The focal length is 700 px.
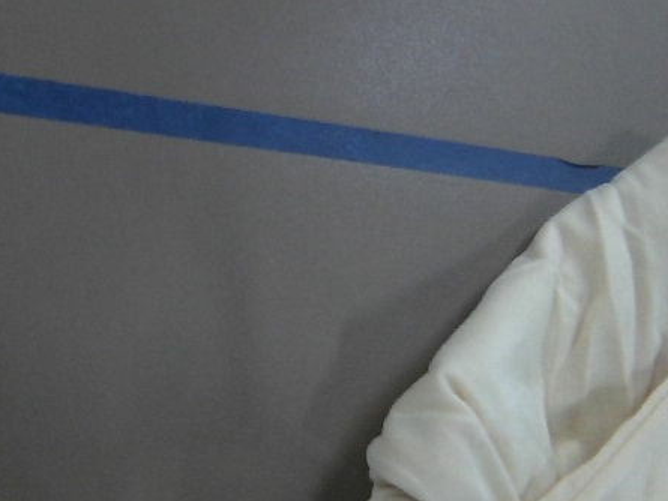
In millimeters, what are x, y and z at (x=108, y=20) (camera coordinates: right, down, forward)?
(-57, -58, 176)

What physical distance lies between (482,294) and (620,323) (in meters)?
0.035

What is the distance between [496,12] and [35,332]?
0.524ft

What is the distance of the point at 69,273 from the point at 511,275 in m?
0.112

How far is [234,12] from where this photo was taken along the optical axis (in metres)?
0.188

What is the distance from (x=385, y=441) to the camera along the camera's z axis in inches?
6.26

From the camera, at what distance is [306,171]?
0.185 m

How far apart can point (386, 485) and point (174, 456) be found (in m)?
0.049

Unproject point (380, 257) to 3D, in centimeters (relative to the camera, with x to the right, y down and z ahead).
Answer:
(1.2, 0.2, 18.6)

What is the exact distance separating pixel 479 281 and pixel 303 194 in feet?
0.177

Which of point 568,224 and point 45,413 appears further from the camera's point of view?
point 568,224

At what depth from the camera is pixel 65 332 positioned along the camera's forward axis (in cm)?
15.7

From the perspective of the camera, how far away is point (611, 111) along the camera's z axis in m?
0.223

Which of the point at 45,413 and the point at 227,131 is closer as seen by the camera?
the point at 45,413

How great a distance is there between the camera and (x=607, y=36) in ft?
0.750

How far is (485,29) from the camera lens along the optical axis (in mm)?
214

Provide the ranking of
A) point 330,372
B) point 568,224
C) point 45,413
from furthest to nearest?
1. point 568,224
2. point 330,372
3. point 45,413

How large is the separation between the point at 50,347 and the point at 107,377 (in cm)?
1.5

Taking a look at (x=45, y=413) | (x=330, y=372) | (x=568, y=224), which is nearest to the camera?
(x=45, y=413)

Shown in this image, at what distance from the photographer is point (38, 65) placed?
0.166 meters

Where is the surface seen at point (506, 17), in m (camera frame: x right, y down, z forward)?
(0.052, -0.070, 0.218)

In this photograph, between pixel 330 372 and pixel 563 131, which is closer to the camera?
pixel 330 372

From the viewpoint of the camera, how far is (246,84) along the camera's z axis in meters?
0.185
